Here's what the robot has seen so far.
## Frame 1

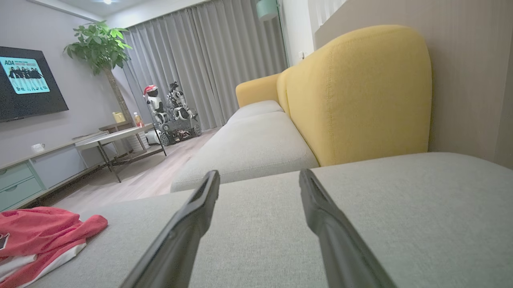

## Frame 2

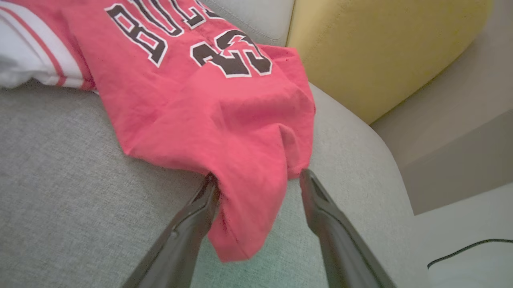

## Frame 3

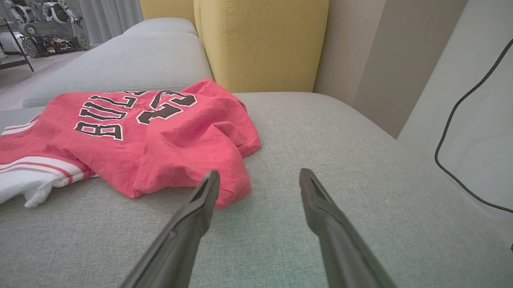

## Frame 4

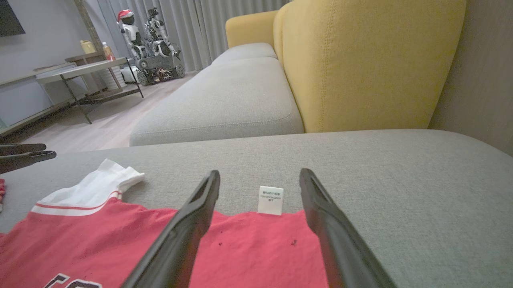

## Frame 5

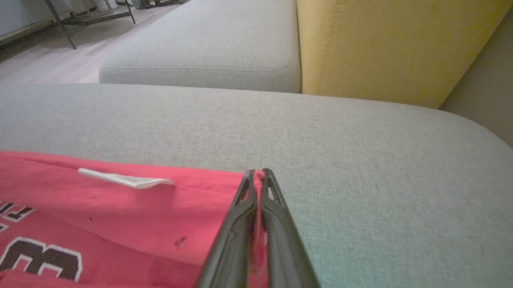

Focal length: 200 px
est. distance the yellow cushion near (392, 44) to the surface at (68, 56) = 214.5 centimeters.
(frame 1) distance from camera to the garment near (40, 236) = 34.0 centimeters.
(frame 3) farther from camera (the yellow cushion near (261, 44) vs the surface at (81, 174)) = The yellow cushion near (261, 44).
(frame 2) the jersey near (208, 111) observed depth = 12.7 centimeters.
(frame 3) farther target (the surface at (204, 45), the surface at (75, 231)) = The surface at (204, 45).
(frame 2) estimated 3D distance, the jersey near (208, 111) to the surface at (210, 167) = 4.1 centimeters.
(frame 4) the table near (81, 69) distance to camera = 162.8 centimeters.
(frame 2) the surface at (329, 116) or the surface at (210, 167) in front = The surface at (210, 167).
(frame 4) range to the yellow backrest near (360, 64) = 41.6 centimeters.
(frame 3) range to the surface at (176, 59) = 73.7 centimeters.
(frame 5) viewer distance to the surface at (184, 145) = 22.7 centimeters.
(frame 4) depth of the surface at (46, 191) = 32.5 centimeters.
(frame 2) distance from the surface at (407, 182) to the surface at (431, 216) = 19.4 centimeters.
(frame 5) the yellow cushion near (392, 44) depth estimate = 33.8 centimeters.
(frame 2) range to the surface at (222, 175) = 10.7 centimeters.
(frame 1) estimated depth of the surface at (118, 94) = 310.2 centimeters.
